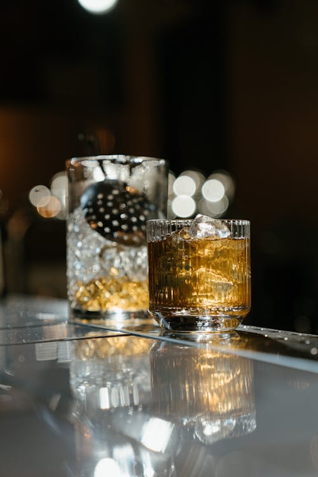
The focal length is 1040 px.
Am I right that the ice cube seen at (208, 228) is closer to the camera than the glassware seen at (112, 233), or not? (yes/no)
yes
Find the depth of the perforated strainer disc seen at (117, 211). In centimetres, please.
In this image, the depth of the perforated strainer disc seen at (117, 211) is roughly 94.2 centimetres.
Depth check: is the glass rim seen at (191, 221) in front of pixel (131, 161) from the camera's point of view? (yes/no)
yes
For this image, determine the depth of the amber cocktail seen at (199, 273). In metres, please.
Measured from the camera, the amber cocktail seen at (199, 273) is 0.803 metres away.
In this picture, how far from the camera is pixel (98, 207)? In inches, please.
The distance between the lens and pixel (98, 207) is 37.2 inches.
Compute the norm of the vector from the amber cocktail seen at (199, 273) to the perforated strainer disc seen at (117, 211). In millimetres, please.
The real-world distance between the amber cocktail seen at (199, 273) and the perforated strainer disc seen at (117, 211) is approximately 163 millimetres.
